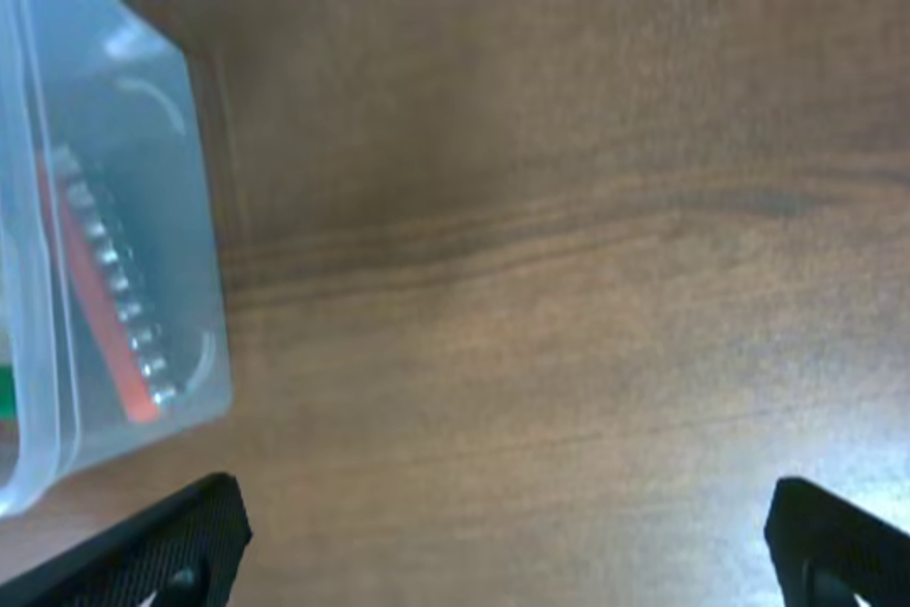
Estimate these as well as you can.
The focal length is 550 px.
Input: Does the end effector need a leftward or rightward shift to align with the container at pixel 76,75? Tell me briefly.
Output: For the container at pixel 76,75, it's left.
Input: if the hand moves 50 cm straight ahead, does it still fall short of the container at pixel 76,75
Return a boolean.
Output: false
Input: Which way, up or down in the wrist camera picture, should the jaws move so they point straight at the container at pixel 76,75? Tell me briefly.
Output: Up, in its own frame.
